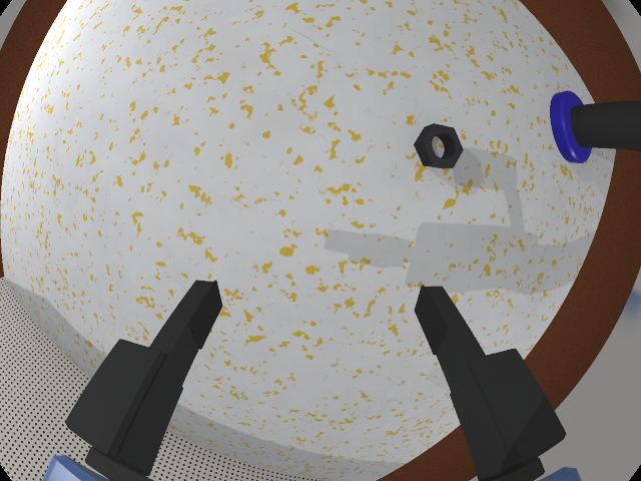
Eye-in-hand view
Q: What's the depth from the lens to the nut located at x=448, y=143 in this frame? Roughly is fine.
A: 6 inches.
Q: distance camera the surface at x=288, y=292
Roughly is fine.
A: 8 inches.
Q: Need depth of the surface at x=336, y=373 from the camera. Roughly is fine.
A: 9 inches.
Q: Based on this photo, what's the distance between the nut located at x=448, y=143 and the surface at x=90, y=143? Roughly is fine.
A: 13 inches.
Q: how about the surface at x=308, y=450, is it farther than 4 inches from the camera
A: Yes.
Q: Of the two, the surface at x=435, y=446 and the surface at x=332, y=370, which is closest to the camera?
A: The surface at x=332, y=370.
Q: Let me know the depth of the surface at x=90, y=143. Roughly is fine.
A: 6 inches.
